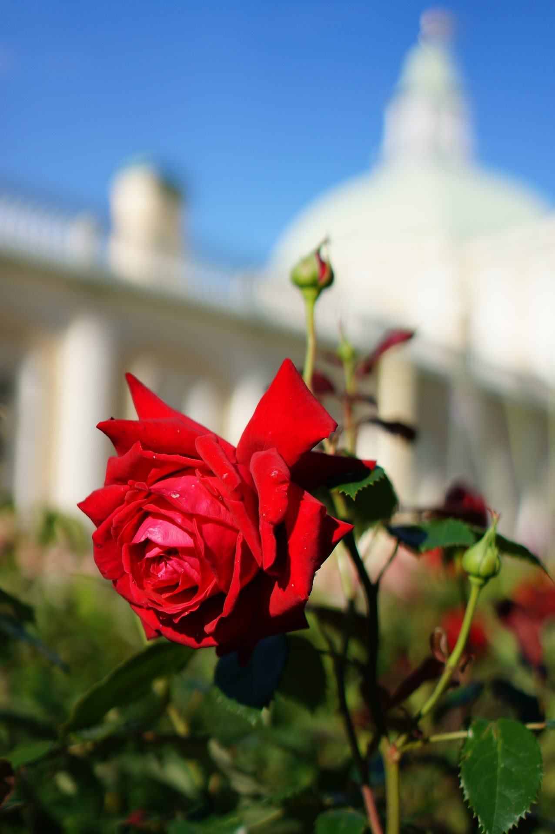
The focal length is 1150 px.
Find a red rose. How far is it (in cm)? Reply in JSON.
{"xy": [217, 517], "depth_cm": 41.4}
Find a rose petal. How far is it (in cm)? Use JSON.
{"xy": [301, 551], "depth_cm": 41.3}
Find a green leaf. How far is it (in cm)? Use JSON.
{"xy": [455, 539], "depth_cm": 48.5}
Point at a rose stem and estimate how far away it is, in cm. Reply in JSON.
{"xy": [373, 690], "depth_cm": 48.8}
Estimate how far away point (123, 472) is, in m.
0.434
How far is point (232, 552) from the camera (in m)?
0.417
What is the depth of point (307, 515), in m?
0.414
